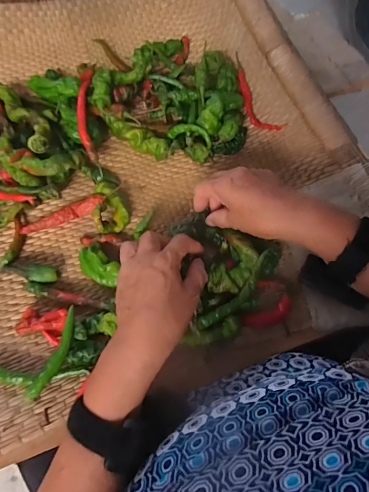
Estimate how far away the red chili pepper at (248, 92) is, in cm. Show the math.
Edge pixels: (235, 54), (284, 127)
Actual size ≈ 13.5 cm
Size in the image = √((284 − 235)² + (127 − 54)²) = 88 px
Focal length ≈ 360 px
Depth = focal length × actual size / size in the image = 360 × 13.5 / 88 = 55.2 cm
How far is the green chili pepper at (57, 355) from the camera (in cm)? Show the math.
Edge pixels: (74, 310), (28, 398)
Actual size ≈ 9.4 cm
Size in the image = √((74 − 28)² + (398 − 310)²) = 99 px
Depth = focal length × actual size / size in the image = 360 × 9.4 / 99 = 34.2 cm
